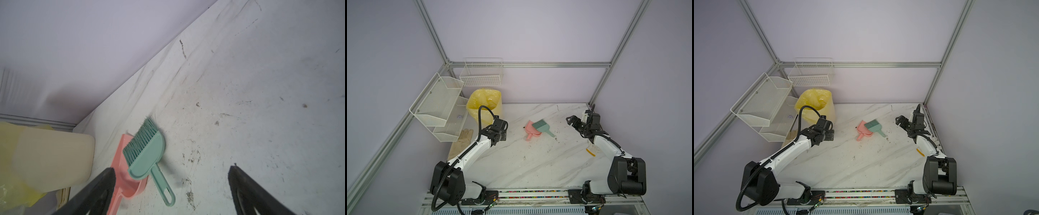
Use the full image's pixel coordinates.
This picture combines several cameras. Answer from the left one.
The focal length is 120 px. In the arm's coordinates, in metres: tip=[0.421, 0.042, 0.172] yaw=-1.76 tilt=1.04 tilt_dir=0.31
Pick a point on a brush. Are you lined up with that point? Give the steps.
Brush: at (147, 152)
Spot straight below the gripper: (225, 163)
Error right in the image ≈ -0.168 m
Error up in the image ≈ 0.020 m
Image right, in the arm's axes = (cos(yaw), sin(yaw)) = (cos(-1.76), sin(-1.76)) = (-0.188, -0.982)
Image up, in the arm's axes = (-sin(yaw), cos(yaw)) = (0.982, -0.188)
Move = error right · image right + error up · image up = -0.168 · (-0.188, -0.982) + 0.020 · (0.982, -0.188) = (0.051, 0.161) m
Target = tip + move = (0.421, 0.042) + (0.051, 0.161) = (0.472, 0.203) m
Distance to move = √(0.051² + 0.161²) = 0.169 m
Lined up (within 0.02 m)? 0.169 ≥ 0.02, so no
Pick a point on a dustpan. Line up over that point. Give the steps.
Dustpan: at (121, 179)
Spot straight below the gripper: (225, 163)
Error right in the image ≈ -0.292 m
Error up in the image ≈ -0.044 m
Image right, in the arm's axes = (cos(yaw), sin(yaw)) = (cos(-1.76), sin(-1.76)) = (-0.188, -0.982)
Image up, in the arm's axes = (-sin(yaw), cos(yaw)) = (0.982, -0.188)
Move = error right · image right + error up · image up = -0.292 · (-0.188, -0.982) + (-0.044) · (0.982, -0.188) = (0.012, 0.295) m
Target = tip + move = (0.421, 0.042) + (0.012, 0.295) = (0.433, 0.337) m
Distance to move = √(0.012² + 0.295²) = 0.295 m
Lined up already (within 0.02 m)? 0.295 ≥ 0.02, so no
